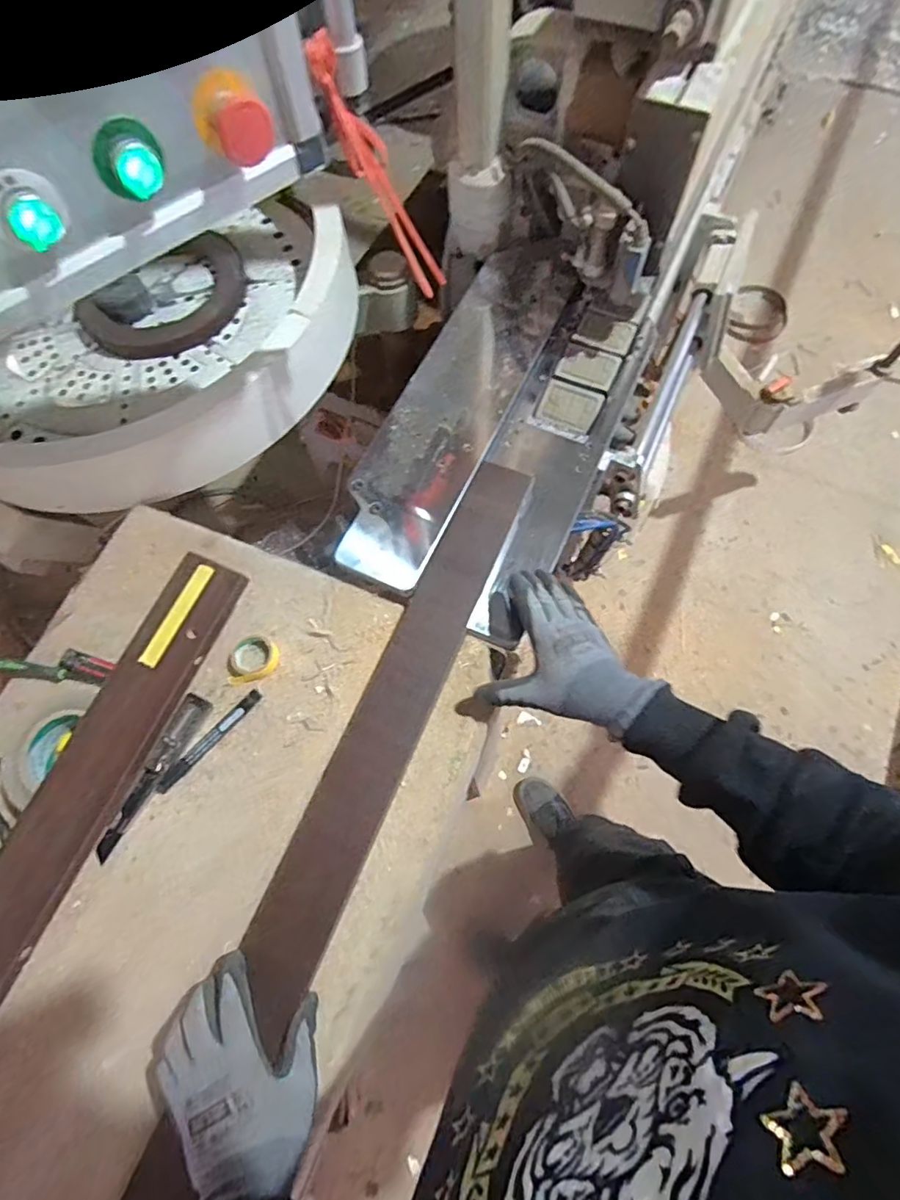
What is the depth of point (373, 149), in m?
0.47
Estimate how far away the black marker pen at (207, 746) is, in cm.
58.0
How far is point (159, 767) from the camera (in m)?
0.57
